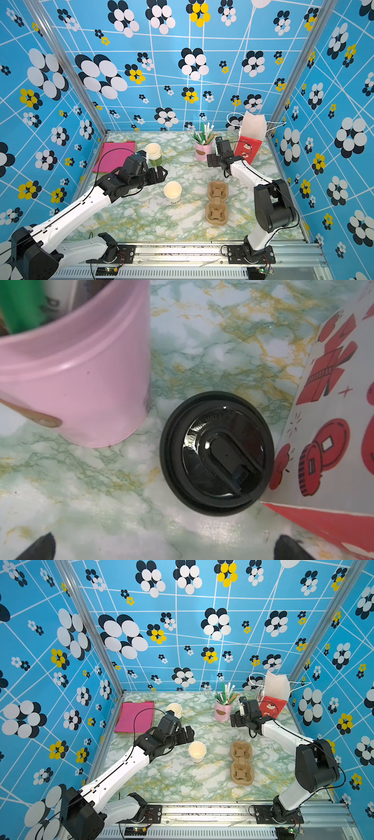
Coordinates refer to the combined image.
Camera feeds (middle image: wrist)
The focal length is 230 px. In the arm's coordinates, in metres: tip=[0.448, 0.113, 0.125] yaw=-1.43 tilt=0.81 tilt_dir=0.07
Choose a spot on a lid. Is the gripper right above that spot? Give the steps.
Lid: at (215, 452)
Going straight down, the gripper lands at: (149, 527)
Offset right in the picture ≈ 0.044 m
Offset up in the picture ≈ 0.049 m
Picture right, in the arm's axes = (cos(yaw), sin(yaw)) = (cos(-1.43), sin(-1.43)) = (0.140, -0.990)
Picture up, in the arm's axes = (-sin(yaw), cos(yaw)) = (0.990, 0.140)
Move = offset right × picture right + offset up × picture up = 0.044 × (0.140, -0.990) + 0.049 × (0.990, 0.140) = (0.055, -0.037) m
Goal = tip + move = (0.448, 0.113) + (0.055, -0.037) = (0.503, 0.076) m
Length of the move = √(0.055² + (-0.037)²) = 0.066 m
Lined up (within 0.02 m)? 0.066 ≥ 0.02, so no
